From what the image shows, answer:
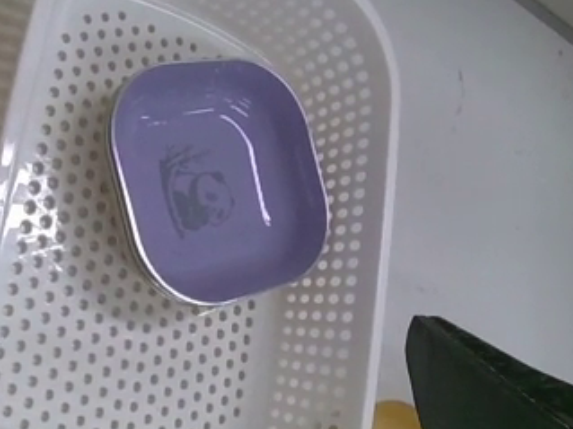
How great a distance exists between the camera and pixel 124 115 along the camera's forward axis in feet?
1.306

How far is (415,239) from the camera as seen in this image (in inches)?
23.11

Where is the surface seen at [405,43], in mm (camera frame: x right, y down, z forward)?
(99, -144, 617)

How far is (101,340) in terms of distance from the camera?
1.308 feet

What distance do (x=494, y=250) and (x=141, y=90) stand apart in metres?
0.384

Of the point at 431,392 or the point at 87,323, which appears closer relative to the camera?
the point at 431,392

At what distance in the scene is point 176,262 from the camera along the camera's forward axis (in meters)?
0.412

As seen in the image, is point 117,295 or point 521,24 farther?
point 521,24

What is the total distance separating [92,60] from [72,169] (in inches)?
2.80

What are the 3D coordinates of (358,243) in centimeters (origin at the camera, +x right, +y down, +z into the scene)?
(4.4, 1.9, 44.9)

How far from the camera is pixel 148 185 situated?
0.415 metres

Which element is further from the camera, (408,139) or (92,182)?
(408,139)

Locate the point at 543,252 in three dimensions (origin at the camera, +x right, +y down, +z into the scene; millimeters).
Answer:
(246, 37, 699)

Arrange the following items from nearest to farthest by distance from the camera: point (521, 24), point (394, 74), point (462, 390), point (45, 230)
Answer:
point (462, 390), point (45, 230), point (394, 74), point (521, 24)

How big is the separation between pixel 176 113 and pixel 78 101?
0.195 feet

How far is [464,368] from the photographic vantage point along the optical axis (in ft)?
0.394

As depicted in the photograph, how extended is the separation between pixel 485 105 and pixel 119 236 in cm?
40.2

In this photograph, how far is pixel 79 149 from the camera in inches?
16.16

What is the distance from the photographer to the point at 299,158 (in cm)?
46.0

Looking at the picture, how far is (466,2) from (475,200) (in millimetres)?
189

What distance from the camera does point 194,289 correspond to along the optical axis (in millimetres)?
400

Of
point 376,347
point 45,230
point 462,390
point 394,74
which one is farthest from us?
point 394,74

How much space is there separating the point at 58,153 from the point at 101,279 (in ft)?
0.254
